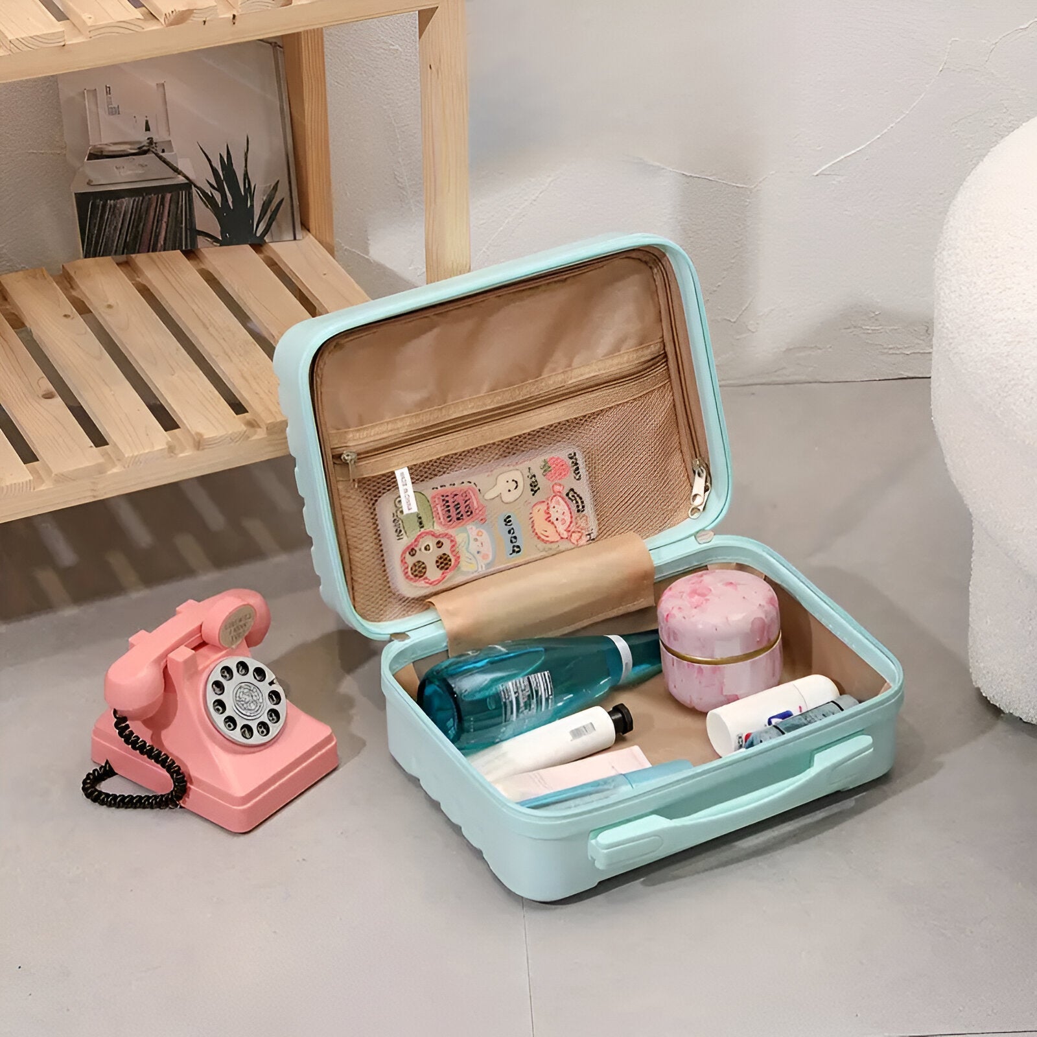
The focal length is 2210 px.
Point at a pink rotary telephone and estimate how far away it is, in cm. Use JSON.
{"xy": [205, 719], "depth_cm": 149.1}
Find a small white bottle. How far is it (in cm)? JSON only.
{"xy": [555, 744], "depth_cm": 151.9}
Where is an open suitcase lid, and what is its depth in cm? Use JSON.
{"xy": [448, 290], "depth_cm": 150.8}
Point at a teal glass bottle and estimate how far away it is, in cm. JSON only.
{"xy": [530, 682], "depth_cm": 154.3}
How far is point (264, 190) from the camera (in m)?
1.808
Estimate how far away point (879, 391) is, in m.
2.007
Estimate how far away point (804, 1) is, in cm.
182.5
